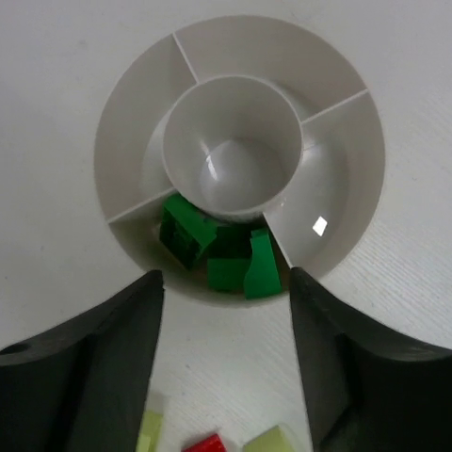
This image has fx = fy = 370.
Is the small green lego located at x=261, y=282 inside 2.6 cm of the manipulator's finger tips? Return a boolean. False
